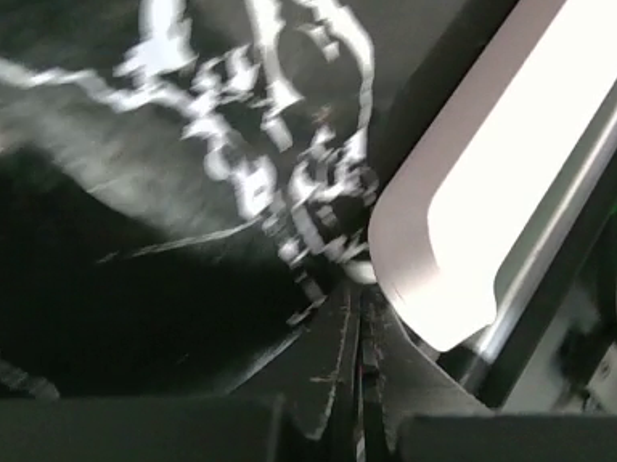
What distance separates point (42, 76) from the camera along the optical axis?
0.112 metres

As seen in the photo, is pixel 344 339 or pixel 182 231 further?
pixel 182 231

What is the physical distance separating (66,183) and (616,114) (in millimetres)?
175

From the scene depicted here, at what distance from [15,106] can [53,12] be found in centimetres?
1.8

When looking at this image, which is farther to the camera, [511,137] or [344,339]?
[511,137]

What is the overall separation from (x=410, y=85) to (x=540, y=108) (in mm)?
34

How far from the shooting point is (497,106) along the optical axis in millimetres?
148

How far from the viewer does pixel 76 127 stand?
0.381 ft

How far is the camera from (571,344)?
0.635 feet

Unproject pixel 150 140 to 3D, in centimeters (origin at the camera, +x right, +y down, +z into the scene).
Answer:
(-3.0, -1.7, 12.4)

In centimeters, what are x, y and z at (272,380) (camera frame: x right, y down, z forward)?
(-0.5, 2.1, 9.1)

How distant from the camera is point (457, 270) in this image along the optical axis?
0.467ft

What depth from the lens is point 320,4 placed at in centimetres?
13.8

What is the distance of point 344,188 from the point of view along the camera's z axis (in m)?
0.150

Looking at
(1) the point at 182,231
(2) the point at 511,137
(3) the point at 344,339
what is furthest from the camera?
(2) the point at 511,137

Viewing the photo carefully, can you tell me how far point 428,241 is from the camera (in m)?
0.139

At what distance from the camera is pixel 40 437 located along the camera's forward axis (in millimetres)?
35

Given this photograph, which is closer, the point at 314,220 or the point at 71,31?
the point at 71,31

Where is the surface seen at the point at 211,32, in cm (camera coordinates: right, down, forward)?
(-1.9, -3.9, 12.6)

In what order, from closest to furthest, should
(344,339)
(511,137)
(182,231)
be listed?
(344,339), (182,231), (511,137)

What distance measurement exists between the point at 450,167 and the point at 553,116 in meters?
0.036

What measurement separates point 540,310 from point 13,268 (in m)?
0.146

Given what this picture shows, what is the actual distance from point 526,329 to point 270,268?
0.300 feet
